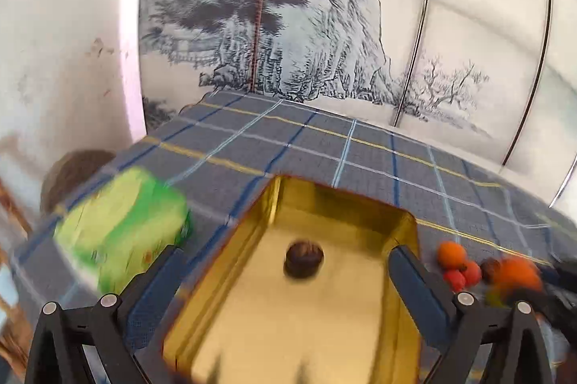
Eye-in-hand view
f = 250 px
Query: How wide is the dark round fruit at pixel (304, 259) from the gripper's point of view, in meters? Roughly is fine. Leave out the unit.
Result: 0.04
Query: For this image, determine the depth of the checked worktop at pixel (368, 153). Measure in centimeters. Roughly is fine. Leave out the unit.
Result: 48
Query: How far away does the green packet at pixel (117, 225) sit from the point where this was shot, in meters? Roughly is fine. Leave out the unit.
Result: 0.18
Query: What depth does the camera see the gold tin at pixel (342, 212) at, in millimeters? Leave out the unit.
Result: 297
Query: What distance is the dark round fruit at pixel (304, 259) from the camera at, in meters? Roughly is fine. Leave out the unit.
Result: 0.23
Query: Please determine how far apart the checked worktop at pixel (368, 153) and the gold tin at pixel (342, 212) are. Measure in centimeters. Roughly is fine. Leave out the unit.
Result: 22
